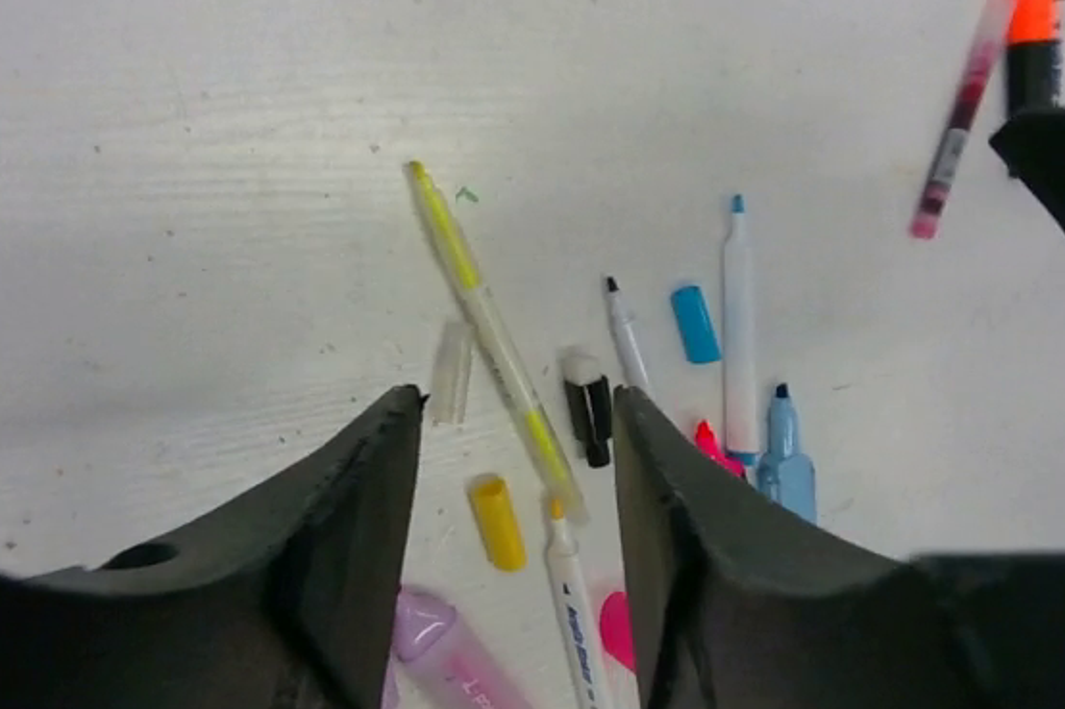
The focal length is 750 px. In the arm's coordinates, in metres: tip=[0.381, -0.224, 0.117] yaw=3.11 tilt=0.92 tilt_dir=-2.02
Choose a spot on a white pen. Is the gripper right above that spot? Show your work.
White pen: at (575, 613)
Spot straight below the gripper: (381, 341)
Gap right in the picture ≈ 0.070 m
Gap up in the picture ≈ -0.104 m
Picture right, in the arm's axes = (cos(yaw), sin(yaw)) = (cos(3.11), sin(3.11)) = (-1.000, 0.032)
Picture up, in the arm's axes = (-sin(yaw), cos(yaw)) = (-0.032, -1.000)
Move = gap right × picture right + gap up × picture up = 0.070 × (-1.000, 0.032) + (-0.104) × (-0.032, -1.000) = (-0.067, 0.106) m
Target = tip + move = (0.381, -0.224) + (-0.067, 0.106) = (0.314, -0.118) m
Length of the move = √((-0.067)² + 0.106²) = 0.125 m
Lined up (within 0.02 m)? 0.125 ≥ 0.02, so no
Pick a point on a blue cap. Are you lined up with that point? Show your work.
Blue cap: at (691, 308)
Spot straight below the gripper: (381, 341)
Gap right in the picture ≈ 0.122 m
Gap up in the picture ≈ 0.007 m
Picture right, in the arm's axes = (cos(yaw), sin(yaw)) = (cos(3.11), sin(3.11)) = (-1.000, 0.032)
Picture up, in the arm's axes = (-sin(yaw), cos(yaw)) = (-0.032, -1.000)
Move = gap right × picture right + gap up × picture up = 0.122 × (-1.000, 0.032) + 0.007 × (-0.032, -1.000) = (-0.122, -0.003) m
Target = tip + move = (0.381, -0.224) + (-0.122, -0.003) = (0.259, -0.227) m
Length of the move = √((-0.122)² + (-0.003)²) = 0.122 m
Lined up (within 0.02 m)? 0.122 ≥ 0.02, so no
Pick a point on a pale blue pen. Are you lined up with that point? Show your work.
Pale blue pen: at (783, 471)
Spot straight below the gripper: (381, 341)
Gap right in the picture ≈ 0.171 m
Gap up in the picture ≈ -0.065 m
Picture right, in the arm's axes = (cos(yaw), sin(yaw)) = (cos(3.11), sin(3.11)) = (-1.000, 0.032)
Picture up, in the arm's axes = (-sin(yaw), cos(yaw)) = (-0.032, -1.000)
Move = gap right × picture right + gap up × picture up = 0.171 × (-1.000, 0.032) + (-0.065) × (-0.032, -1.000) = (-0.169, 0.070) m
Target = tip + move = (0.381, -0.224) + (-0.169, 0.070) = (0.212, -0.154) m
Length of the move = √((-0.169)² + 0.070²) = 0.183 m
Lined up (within 0.02 m)? 0.183 ≥ 0.02, so no
